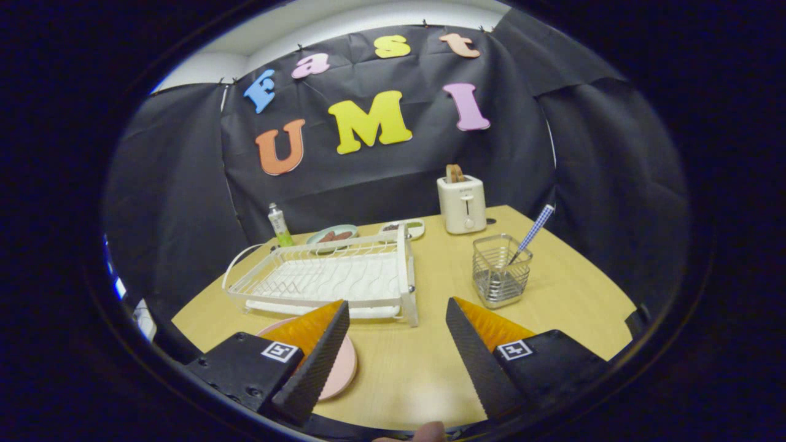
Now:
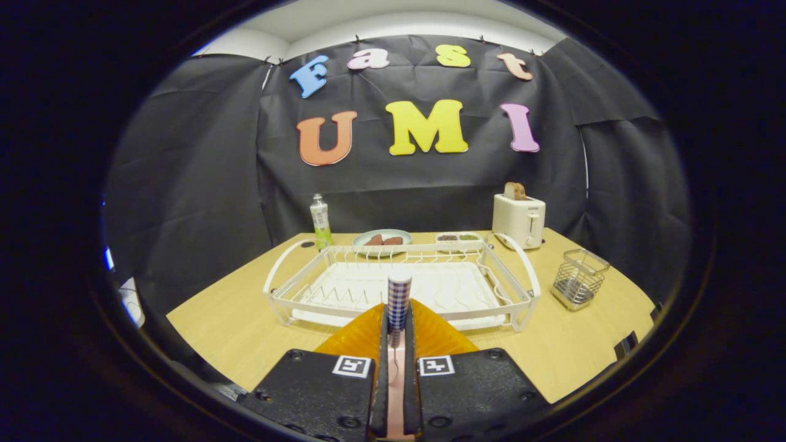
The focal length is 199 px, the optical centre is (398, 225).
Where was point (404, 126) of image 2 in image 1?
[347, 125]
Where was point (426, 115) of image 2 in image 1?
[366, 111]
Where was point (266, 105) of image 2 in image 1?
[226, 125]
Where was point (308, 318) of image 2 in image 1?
[258, 306]
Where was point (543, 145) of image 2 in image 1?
[495, 121]
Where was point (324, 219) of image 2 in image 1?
[281, 224]
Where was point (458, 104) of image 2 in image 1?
[397, 94]
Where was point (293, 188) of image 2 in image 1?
[261, 199]
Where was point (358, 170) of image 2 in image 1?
[312, 173]
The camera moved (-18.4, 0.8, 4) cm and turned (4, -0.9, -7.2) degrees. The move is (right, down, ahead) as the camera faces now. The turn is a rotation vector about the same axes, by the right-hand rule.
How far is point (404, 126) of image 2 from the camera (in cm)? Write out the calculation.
Match in image 1: (347, 125)
Lens distortion: too large to triangulate
Depth: about 77.1 cm
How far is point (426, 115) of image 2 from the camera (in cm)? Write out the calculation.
Match in image 1: (366, 111)
Lens distortion: too large to triangulate
Depth: about 75.0 cm
